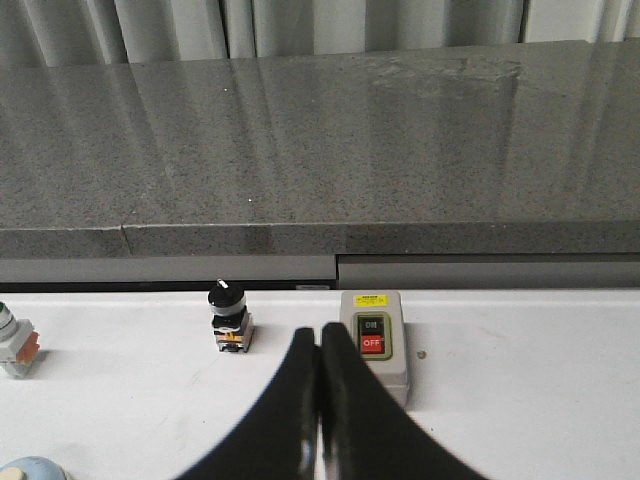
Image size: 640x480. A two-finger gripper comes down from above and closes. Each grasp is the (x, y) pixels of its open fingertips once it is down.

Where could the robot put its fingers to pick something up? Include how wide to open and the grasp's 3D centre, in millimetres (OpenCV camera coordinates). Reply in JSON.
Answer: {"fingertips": [[200, 311], [257, 308]], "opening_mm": 56, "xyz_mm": [-84, 78, 472]}

